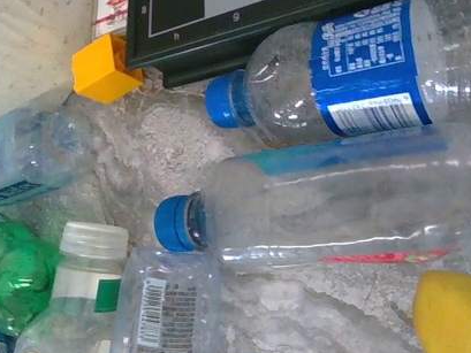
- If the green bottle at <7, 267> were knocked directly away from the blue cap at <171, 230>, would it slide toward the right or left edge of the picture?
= left
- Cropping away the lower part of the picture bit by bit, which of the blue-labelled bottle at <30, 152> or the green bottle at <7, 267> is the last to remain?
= the blue-labelled bottle
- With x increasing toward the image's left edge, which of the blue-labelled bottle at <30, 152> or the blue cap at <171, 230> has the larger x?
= the blue-labelled bottle
